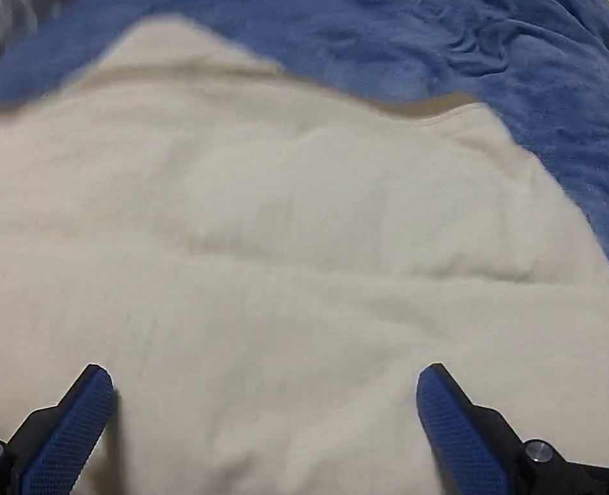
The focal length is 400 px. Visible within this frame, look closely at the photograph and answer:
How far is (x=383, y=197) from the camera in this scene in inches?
6.93

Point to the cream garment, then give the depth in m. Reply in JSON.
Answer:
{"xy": [240, 291], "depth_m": 0.132}

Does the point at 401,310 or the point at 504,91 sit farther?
the point at 504,91

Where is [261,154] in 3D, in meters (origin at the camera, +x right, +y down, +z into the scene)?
(-0.021, -0.046, 0.193)

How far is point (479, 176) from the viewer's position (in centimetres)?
20.0

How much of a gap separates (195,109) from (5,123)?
21.2cm

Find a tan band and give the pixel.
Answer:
(440, 104)

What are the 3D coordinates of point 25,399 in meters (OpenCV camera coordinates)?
(-0.093, 0.051, 0.102)

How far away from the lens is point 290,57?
0.521m

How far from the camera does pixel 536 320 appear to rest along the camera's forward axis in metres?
0.128

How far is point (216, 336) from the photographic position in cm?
12.0

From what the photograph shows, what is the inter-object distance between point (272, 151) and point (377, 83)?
1.032 feet

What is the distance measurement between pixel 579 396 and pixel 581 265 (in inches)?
2.65

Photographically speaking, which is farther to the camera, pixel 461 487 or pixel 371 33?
pixel 371 33

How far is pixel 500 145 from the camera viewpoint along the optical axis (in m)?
0.233

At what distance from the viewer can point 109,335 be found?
11.7cm

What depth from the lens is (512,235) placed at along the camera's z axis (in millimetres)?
160

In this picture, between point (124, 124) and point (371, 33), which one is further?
point (371, 33)

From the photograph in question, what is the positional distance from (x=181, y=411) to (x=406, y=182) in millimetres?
141
